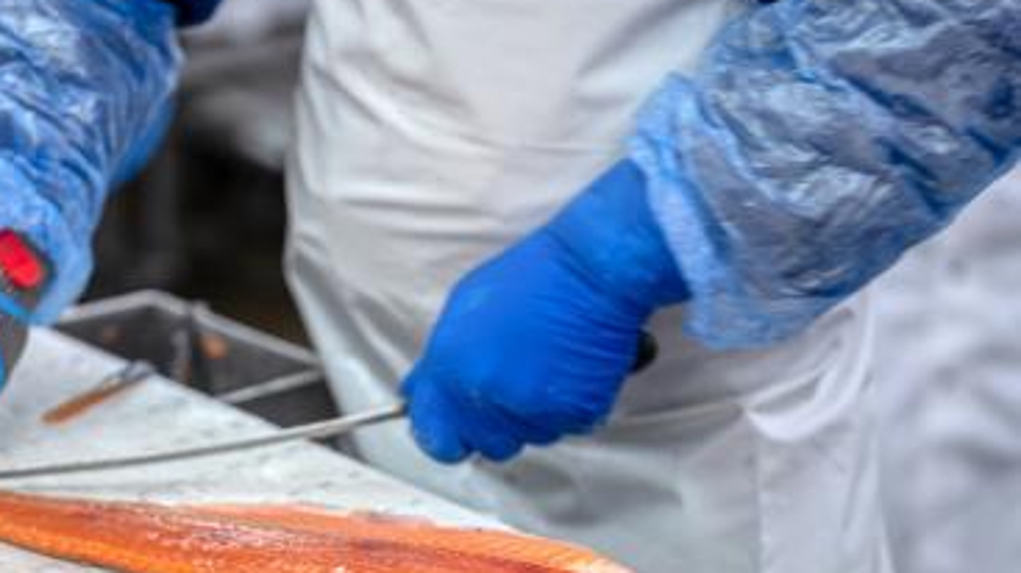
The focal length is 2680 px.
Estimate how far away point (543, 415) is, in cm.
111.5
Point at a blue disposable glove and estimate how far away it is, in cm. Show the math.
Position in the image: (543, 329)
Edges: (429, 454), (649, 210)
Span in pixels = √((649 - 429)² + (454 - 210)²) = 329 px
True span ≈ 13.5 cm
Distance from the camera = focal length × true span / span in pixels = 2680 × 13.5 / 329 = 110.0 cm
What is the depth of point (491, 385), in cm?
110.4
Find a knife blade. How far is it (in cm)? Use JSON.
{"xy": [165, 454], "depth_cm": 113.0}
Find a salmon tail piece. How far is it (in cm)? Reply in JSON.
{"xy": [329, 566], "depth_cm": 103.5}
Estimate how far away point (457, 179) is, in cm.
118.6
